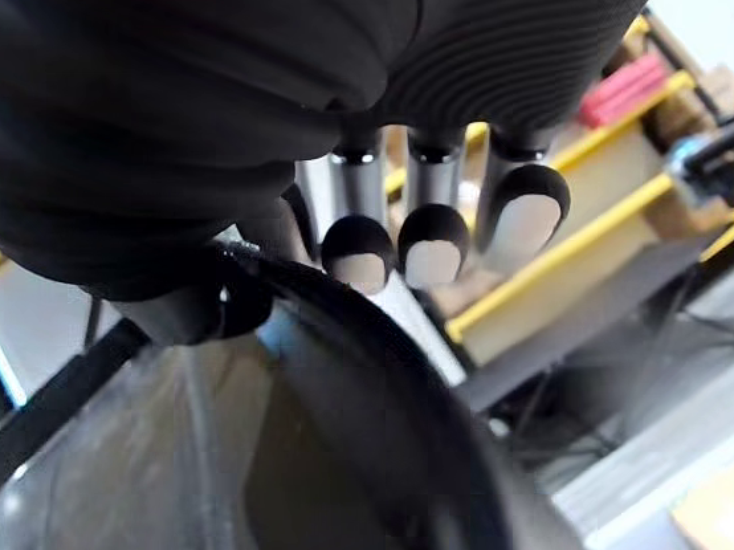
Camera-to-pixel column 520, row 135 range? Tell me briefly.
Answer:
Roughly 9.5 cm from the viewpoint.
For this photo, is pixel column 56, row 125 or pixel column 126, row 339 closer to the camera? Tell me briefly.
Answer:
Looks like pixel column 56, row 125.
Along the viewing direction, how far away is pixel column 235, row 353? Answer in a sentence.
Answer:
It's about 8.5 cm away.
